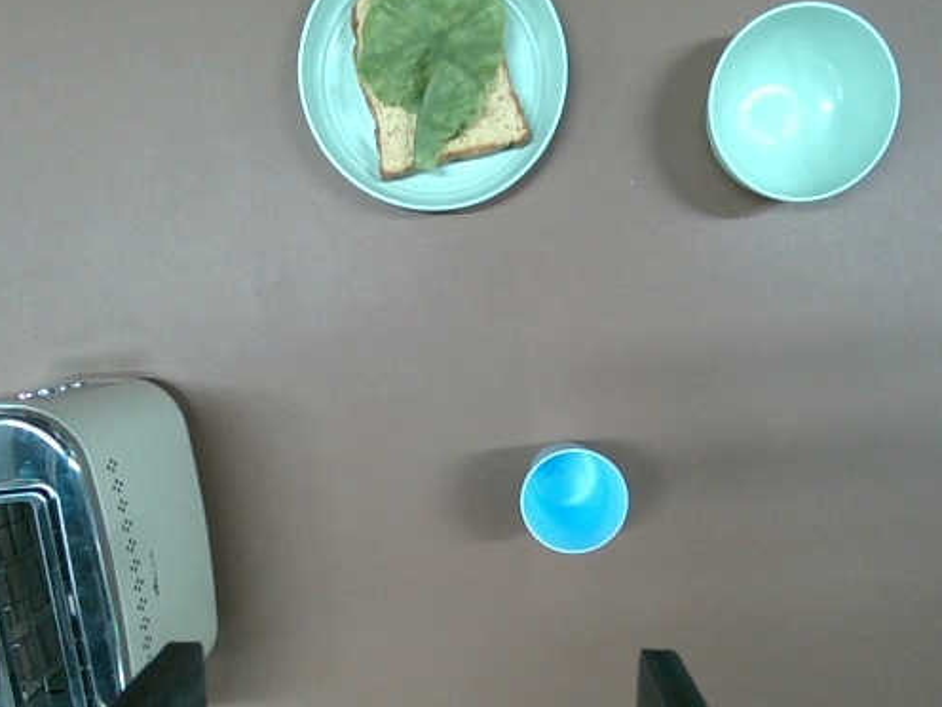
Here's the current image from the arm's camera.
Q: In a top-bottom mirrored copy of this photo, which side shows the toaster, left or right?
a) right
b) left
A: b
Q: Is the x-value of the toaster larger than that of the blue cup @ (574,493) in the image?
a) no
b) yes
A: a
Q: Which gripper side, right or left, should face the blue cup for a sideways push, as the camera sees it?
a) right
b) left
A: a
